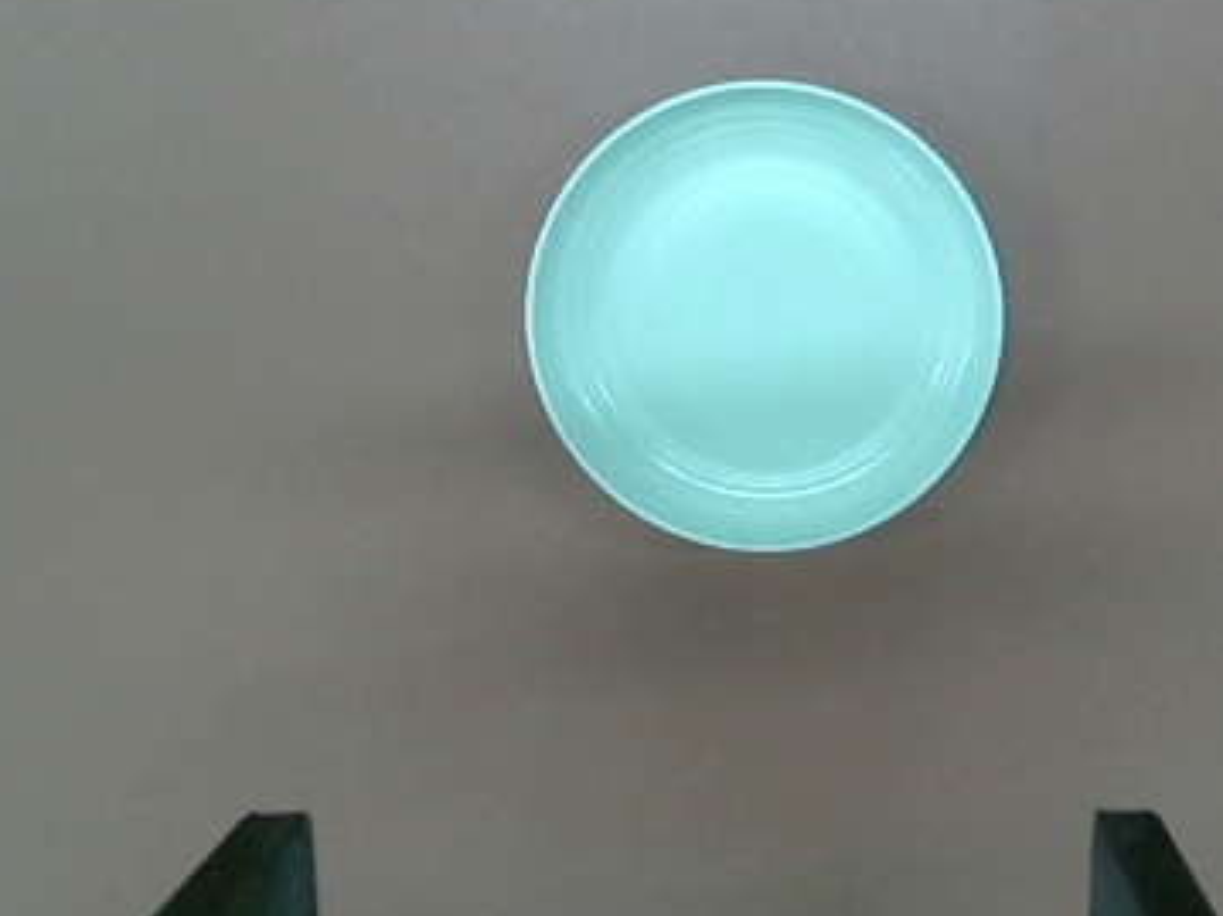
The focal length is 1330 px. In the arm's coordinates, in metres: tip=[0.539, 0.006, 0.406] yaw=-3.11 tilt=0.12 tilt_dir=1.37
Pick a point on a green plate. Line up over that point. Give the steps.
Green plate: at (761, 314)
Spot straight below the gripper: (793, 293)
Gap right in the image ≈ -0.014 m
Gap up in the image ≈ -0.010 m
Image right, in the arm's axes = (cos(yaw), sin(yaw)) = (cos(-3.11), sin(-3.11)) = (-1.000, -0.032)
Image up, in the arm's axes = (-sin(yaw), cos(yaw)) = (0.032, -1.000)
Move = gap right × image right + gap up × image up = -0.014 × (-1.000, -0.032) + (-0.010) × (0.032, -1.000) = (0.014, 0.010) m
Target = tip + move = (0.539, 0.006) + (0.014, 0.010) = (0.553, 0.016) m
Length of the move = √(0.014² + 0.010²) = 0.017 m
Already lined up (within 0.02 m)? 0.017 < 0.02, so yes
